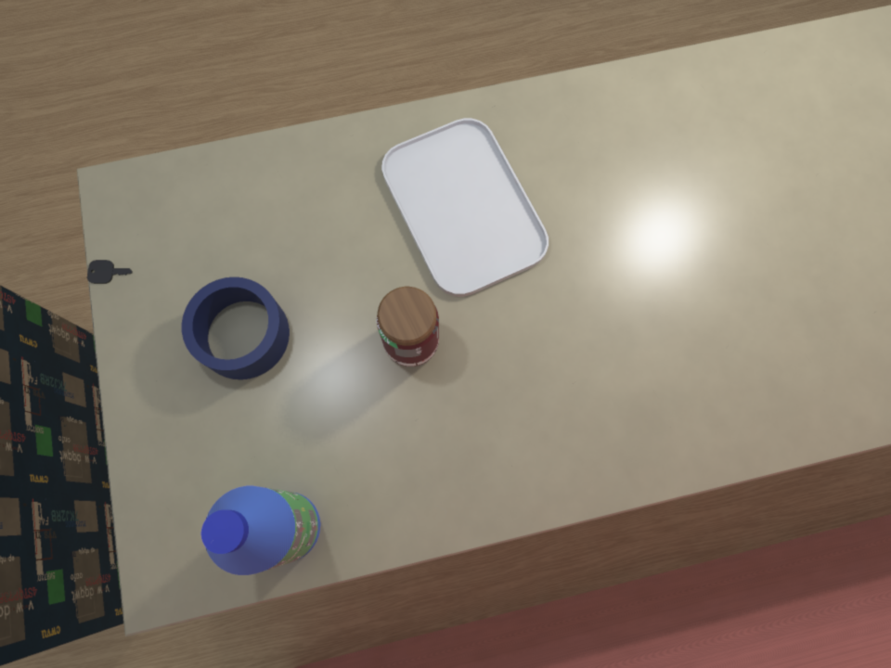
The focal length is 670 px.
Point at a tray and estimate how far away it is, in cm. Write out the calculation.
Location: (464, 207)
Opposite edges: (410, 233), (517, 179)
Apparent size = √((517 - 410)² + (233 - 179)²) = 120 px
True size ≈ 13.8 cm
Depth = focal length · true size / apparent size = 670 · 13.8 / 120 = 77.0 cm
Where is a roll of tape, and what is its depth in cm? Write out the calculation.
Location: (219, 301)
Opposite edges: (191, 297), (281, 357)
Apparent size = √((281 - 191)² + (357 - 297)²) = 108 px
True size ≈ 10.7 cm
Depth = focal length · true size / apparent size = 670 · 10.7 / 108 = 66.4 cm
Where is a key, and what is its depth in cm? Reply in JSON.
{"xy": [104, 271], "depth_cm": 73.5}
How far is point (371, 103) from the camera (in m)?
1.568
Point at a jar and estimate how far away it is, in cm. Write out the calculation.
Location: (408, 326)
Opposite edges: (377, 326), (438, 326)
Apparent size = 438 - 377 = 61 px
True size ≈ 5.7 cm
Depth = focal length · true size / apparent size = 670 · 5.7 / 61 = 62.6 cm
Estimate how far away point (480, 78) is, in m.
1.589
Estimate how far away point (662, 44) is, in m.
1.618
